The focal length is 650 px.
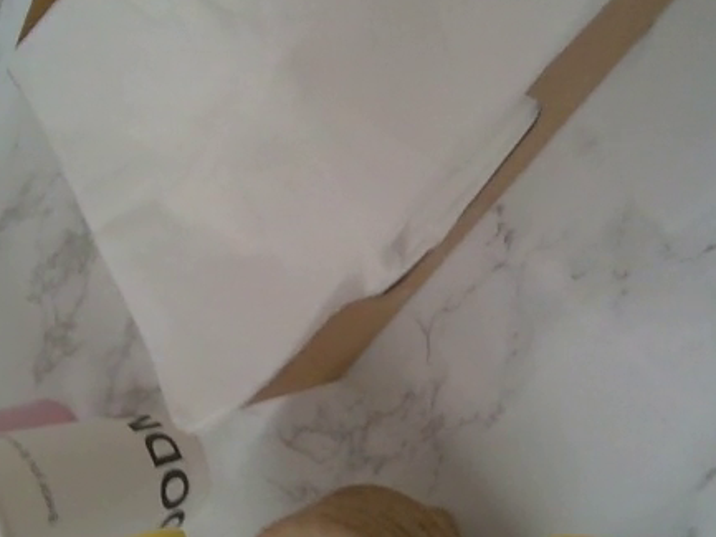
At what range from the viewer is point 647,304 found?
0.673ft

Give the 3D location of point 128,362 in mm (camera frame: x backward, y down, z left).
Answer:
(-363, 53, 129)

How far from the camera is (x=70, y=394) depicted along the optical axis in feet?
1.308

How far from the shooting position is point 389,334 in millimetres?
261

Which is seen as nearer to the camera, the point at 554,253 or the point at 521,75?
the point at 521,75

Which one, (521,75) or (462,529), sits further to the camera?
(462,529)

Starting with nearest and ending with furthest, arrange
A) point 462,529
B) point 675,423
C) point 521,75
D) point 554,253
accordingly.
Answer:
point 521,75
point 675,423
point 554,253
point 462,529

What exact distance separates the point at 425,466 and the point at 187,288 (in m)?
0.116

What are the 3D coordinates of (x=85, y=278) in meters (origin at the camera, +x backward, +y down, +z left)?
(-0.383, 0.006, 0.160)

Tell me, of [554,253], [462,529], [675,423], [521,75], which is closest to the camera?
[521,75]

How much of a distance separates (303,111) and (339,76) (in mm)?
18

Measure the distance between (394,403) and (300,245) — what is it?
79mm

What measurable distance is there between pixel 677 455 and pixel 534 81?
123 mm

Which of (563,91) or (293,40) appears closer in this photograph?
(563,91)

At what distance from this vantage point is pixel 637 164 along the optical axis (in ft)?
0.676

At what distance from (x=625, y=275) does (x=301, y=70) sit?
0.128m

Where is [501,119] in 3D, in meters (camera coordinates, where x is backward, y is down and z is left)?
(-0.191, -0.043, -0.041)

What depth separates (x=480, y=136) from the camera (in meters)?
0.195

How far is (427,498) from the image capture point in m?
0.254

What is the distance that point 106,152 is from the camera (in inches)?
10.84

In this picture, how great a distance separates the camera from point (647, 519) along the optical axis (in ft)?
0.675

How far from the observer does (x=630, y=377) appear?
0.684ft

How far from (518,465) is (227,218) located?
141 mm
